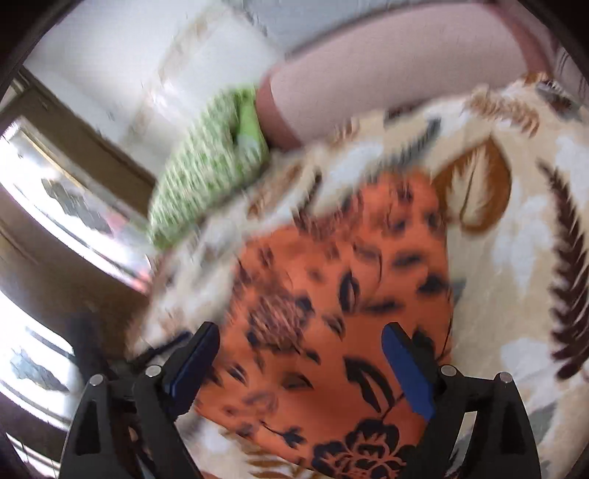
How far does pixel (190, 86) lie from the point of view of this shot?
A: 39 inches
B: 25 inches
B
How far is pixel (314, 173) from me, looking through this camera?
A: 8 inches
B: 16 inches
B
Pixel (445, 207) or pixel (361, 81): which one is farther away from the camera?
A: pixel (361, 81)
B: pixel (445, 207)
A
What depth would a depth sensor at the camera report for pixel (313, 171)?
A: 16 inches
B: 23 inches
A
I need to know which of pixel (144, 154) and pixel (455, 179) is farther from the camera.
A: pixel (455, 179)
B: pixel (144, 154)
B
